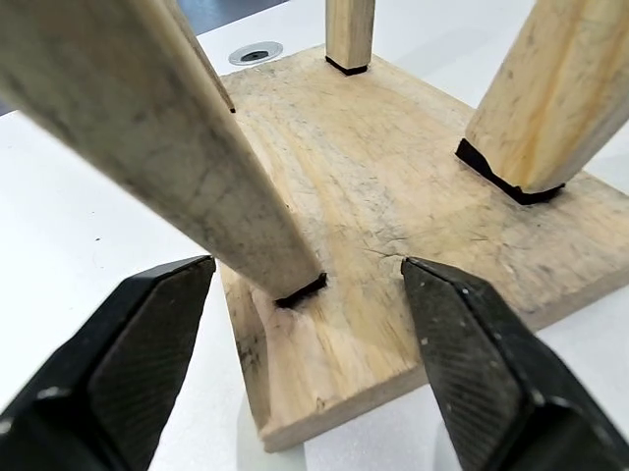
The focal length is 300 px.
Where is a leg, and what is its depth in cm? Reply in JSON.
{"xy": [108, 74], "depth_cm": 4.4}
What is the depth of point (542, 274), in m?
0.09
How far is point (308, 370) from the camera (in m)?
0.09
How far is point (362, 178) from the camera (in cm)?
13.5
